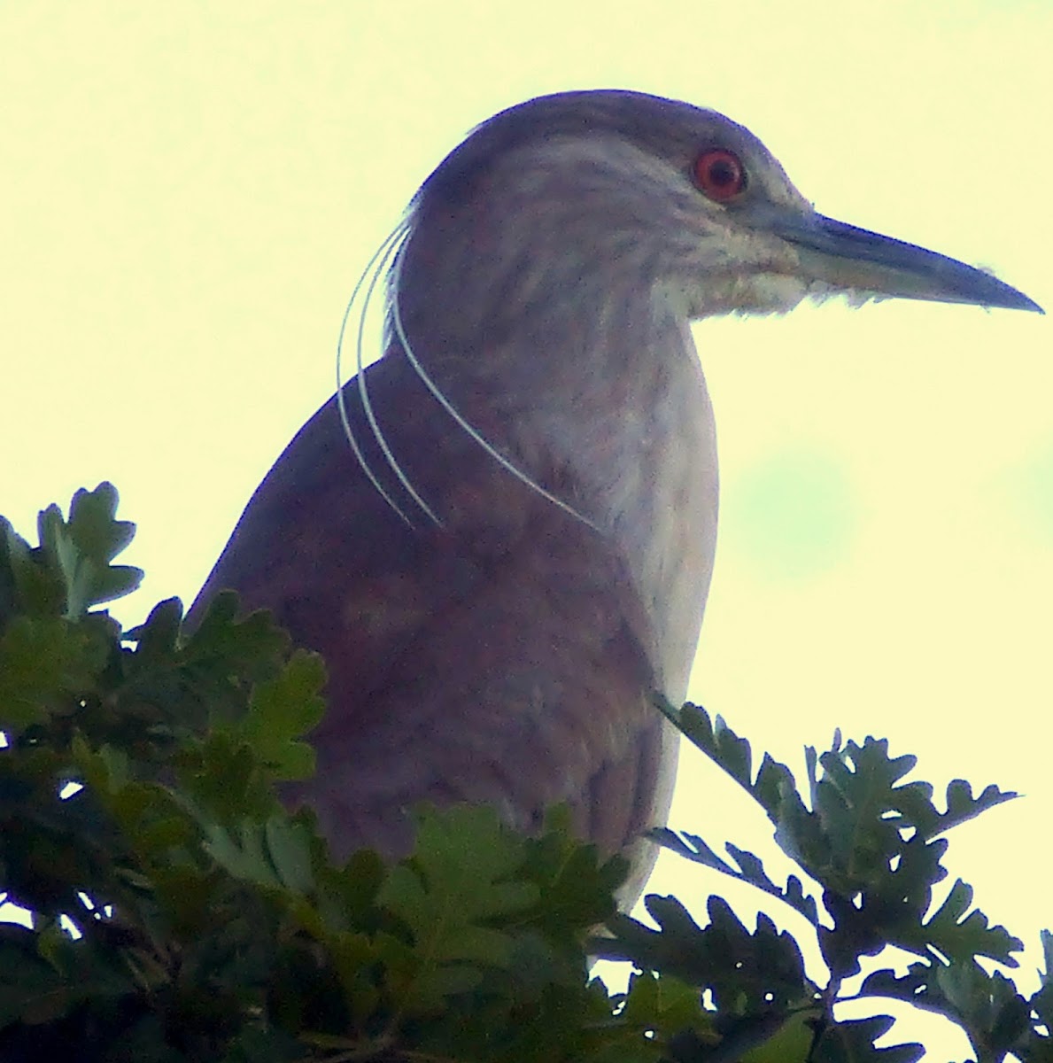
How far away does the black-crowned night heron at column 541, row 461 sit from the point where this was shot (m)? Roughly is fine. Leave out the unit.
0.82

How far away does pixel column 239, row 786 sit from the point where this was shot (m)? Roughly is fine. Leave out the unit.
0.50

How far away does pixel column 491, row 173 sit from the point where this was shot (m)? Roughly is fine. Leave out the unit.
0.90

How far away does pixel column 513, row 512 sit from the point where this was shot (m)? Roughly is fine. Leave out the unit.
0.80

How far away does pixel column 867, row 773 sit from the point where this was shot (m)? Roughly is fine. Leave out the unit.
0.52

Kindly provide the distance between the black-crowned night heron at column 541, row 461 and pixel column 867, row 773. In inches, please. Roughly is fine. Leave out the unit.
12

